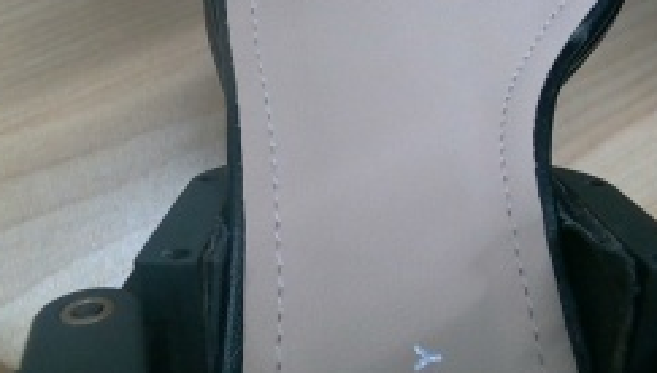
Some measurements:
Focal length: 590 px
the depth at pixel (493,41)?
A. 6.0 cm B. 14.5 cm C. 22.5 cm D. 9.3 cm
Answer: D. 9.3 cm
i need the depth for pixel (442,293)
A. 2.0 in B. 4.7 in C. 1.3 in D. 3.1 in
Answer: D. 3.1 in
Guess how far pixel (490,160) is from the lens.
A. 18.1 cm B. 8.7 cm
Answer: B. 8.7 cm
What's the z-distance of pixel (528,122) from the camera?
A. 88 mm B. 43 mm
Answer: A. 88 mm
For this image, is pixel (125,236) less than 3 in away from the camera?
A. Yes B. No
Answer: B. No
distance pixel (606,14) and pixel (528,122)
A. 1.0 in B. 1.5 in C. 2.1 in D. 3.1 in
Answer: A. 1.0 in
